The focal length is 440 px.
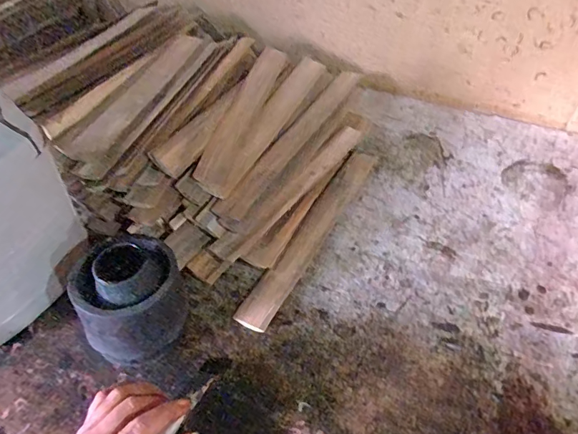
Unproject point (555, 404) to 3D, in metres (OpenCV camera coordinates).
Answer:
(0.278, 0.195, 0.465)

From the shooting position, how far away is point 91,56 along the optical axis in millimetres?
617

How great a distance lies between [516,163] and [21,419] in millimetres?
737

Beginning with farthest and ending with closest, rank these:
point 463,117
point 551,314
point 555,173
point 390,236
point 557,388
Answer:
point 463,117, point 555,173, point 390,236, point 551,314, point 557,388

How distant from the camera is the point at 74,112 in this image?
55.9 centimetres

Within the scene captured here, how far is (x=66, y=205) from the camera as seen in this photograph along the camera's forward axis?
0.484 metres

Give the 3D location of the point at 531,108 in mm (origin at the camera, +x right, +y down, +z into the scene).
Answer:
(411, -184, 755)

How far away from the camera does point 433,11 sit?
2.366 ft

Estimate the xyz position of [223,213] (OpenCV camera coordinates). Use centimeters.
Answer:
(-8.4, -0.5, 56.7)

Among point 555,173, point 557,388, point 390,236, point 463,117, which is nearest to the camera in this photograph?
point 557,388

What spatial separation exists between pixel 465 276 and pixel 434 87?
1.241 feet

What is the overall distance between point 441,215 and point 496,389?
24.4 centimetres

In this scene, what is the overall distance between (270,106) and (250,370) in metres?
0.394

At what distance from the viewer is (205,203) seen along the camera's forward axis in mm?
573

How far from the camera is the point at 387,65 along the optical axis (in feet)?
2.627

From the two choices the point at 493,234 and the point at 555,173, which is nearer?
the point at 493,234

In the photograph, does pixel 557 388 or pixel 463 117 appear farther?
pixel 463 117

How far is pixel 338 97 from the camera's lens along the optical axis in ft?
2.378

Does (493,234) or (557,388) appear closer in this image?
(557,388)

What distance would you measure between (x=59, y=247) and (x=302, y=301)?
284 millimetres

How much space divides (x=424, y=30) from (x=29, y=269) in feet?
2.231

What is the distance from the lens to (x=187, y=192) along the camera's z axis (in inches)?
22.51

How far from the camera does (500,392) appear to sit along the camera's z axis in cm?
47.2
